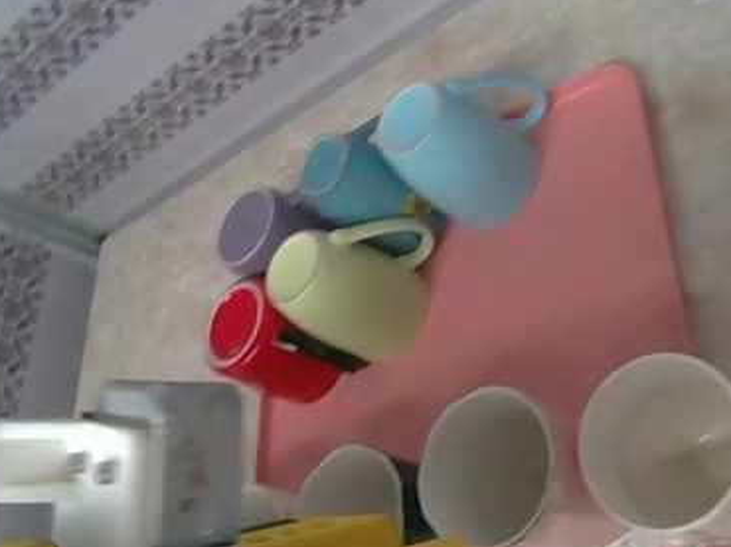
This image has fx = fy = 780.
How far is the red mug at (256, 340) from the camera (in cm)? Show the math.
Real size ~ 11.1 cm
Edge pixels: (216, 307), (323, 395)
Apparent size = sqrt((323 - 216)**2 + (395 - 307)**2) = 139 px
Depth = focal length * real size / apparent size = 780 * 11.1 / 139 = 62.3 cm
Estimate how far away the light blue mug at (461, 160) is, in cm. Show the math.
Real size ~ 9.9 cm
Edge pixels: (461, 81), (461, 220)
Apparent size = 220 - 81 = 139 px
Depth = focal length * real size / apparent size = 780 * 9.9 / 139 = 55.6 cm
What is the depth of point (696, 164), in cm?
50.5
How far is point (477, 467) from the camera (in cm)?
42.7
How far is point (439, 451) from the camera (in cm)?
41.6
